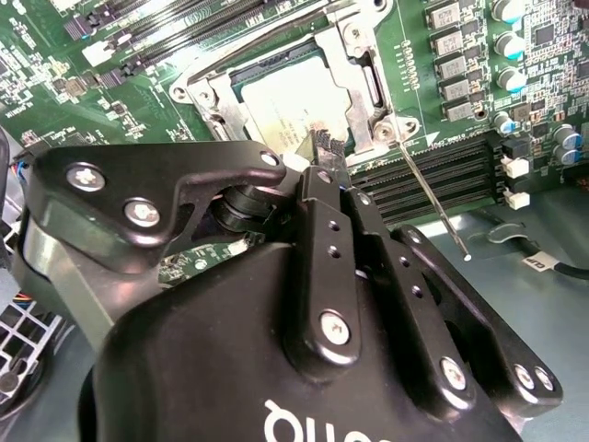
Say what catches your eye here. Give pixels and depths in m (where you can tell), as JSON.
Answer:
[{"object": "thin metal socket lever", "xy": [433, 197]}, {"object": "cpu", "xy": [294, 105], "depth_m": 0.164}, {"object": "green motherboard", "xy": [55, 64], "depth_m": 0.164}]

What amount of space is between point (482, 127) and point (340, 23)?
8.6 cm

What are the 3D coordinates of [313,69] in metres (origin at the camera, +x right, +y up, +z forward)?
(0.009, 0.064, 0.154)

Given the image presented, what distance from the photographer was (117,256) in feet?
0.240

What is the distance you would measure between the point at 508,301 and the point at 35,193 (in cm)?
18.2

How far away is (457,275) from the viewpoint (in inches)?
4.49

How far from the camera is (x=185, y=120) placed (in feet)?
0.589

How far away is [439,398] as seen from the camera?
0.225 ft

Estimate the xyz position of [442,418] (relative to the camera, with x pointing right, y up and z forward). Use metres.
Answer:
(0.029, -0.039, 0.070)

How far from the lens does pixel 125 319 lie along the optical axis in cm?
6.3

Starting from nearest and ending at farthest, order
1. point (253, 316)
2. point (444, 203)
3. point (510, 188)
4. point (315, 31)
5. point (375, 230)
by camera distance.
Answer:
point (253, 316), point (375, 230), point (315, 31), point (510, 188), point (444, 203)

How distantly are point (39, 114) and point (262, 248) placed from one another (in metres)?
0.161

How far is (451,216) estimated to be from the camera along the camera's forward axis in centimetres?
21.2

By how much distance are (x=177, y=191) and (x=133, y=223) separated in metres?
0.017

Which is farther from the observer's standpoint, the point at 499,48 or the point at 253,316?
the point at 499,48

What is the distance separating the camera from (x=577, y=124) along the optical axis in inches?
6.79

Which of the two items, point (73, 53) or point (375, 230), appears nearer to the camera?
point (375, 230)

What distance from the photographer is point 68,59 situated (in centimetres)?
16.3
